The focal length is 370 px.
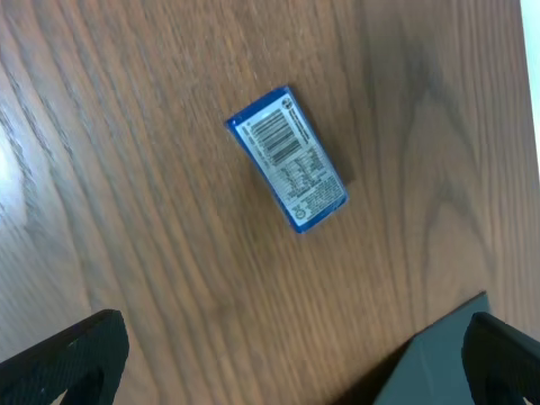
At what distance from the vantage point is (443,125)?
0.844 ft

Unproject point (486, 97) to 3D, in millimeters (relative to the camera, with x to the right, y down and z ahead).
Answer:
(163, -79, 264)

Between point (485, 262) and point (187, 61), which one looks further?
point (485, 262)

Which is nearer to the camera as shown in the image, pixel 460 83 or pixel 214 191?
pixel 214 191

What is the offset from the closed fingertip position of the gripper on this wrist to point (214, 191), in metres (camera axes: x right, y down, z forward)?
(-0.038, -0.040, 0.124)

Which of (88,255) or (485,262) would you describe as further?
(485,262)

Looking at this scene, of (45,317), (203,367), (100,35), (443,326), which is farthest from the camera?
(443,326)

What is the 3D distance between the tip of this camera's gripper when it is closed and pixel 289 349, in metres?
0.178

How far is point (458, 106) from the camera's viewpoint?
25.8cm

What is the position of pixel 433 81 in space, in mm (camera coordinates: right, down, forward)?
(114, -84, 248)

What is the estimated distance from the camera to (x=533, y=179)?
296mm

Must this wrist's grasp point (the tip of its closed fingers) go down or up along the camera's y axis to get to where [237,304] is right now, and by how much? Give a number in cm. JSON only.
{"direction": "down", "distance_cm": 3.2}

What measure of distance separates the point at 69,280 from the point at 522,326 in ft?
1.247

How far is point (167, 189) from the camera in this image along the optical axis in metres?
0.211

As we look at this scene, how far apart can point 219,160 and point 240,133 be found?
0.029 meters

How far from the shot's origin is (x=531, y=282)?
322mm

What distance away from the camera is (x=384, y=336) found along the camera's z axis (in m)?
0.281

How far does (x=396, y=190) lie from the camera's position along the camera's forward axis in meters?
0.257

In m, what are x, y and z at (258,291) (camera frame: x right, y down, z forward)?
(-0.007, 0.059, 0.241)

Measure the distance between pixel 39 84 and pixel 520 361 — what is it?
218 millimetres

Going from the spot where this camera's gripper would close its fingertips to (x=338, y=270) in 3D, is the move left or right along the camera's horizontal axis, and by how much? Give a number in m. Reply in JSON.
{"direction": "right", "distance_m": 0.043}

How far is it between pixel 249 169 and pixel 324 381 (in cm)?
17.2

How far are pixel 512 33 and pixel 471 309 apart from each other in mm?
224

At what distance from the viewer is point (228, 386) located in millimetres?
249

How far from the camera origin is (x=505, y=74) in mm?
265

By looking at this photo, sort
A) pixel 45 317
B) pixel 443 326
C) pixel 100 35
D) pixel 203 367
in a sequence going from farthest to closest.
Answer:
pixel 443 326, pixel 203 367, pixel 45 317, pixel 100 35

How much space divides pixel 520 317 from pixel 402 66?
26.3cm
